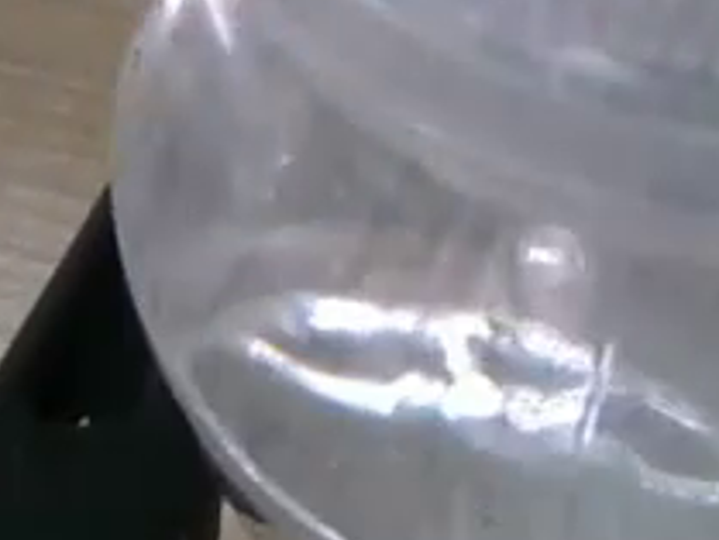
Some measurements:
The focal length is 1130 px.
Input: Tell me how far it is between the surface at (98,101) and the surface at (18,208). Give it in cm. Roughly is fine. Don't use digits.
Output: Three centimetres.
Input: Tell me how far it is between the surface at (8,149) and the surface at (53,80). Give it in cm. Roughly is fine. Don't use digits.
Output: Two centimetres.
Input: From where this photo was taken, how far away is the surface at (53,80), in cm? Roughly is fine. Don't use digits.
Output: Twenty-four centimetres.
